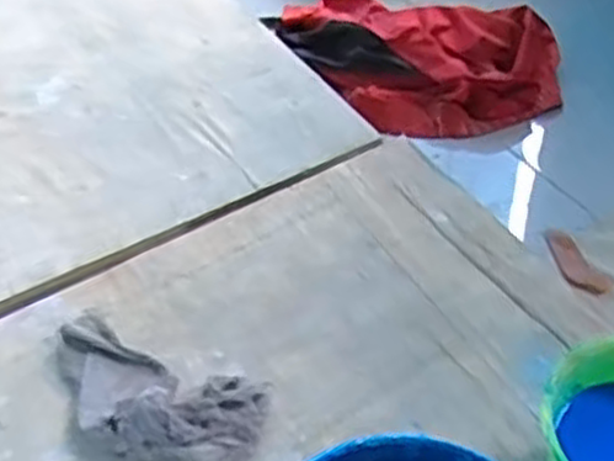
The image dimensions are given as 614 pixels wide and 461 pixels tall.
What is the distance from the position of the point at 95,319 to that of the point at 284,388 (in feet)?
0.570

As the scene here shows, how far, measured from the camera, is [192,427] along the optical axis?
2.288 ft

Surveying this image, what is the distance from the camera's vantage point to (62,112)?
96.0cm

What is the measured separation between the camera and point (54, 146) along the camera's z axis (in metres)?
0.928

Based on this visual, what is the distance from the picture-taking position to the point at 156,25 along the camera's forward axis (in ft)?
3.499

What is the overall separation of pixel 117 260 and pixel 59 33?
14.19 inches

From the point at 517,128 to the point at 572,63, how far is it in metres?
0.158

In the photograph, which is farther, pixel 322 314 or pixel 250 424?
pixel 322 314

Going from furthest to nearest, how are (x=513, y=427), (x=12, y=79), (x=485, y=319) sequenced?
(x=12, y=79), (x=485, y=319), (x=513, y=427)

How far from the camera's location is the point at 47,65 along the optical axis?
1.019 m

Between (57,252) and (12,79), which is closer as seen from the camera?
(57,252)

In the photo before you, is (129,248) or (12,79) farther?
(12,79)

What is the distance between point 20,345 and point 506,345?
40.8 cm

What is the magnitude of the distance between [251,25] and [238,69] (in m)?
0.081

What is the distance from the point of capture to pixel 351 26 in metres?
1.082

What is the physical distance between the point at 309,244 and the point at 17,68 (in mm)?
413

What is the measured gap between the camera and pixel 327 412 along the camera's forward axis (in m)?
0.734

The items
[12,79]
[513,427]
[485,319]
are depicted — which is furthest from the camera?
[12,79]

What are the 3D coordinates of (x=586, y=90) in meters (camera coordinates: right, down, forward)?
(0.357, -0.178, 1.120)

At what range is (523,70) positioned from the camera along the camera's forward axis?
43.84 inches

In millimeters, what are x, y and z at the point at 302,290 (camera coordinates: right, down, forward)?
(-4, 53, 808)

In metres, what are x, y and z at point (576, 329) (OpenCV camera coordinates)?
(0.232, 0.085, 0.761)

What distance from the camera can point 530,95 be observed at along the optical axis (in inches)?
42.79
